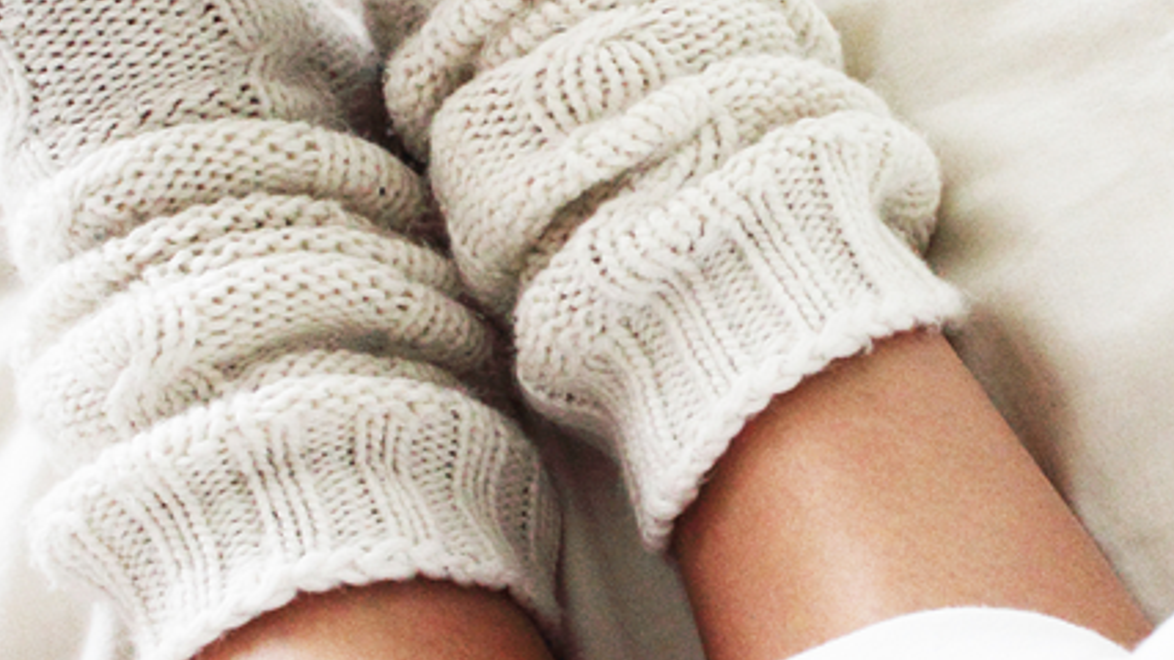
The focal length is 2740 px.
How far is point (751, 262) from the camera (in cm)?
56.0
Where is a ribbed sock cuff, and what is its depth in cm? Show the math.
Pixel: (301, 512)
Edges: (34, 548), (545, 477)
Apparent span = √((545 - 34)² + (548 - 477)²) = 516 px
Physical span ≈ 10.3 cm
Depth = focal length × physical span / apparent span = 2740 × 10.3 / 516 = 54.7 cm
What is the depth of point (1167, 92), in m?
0.574
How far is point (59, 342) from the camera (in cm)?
56.7
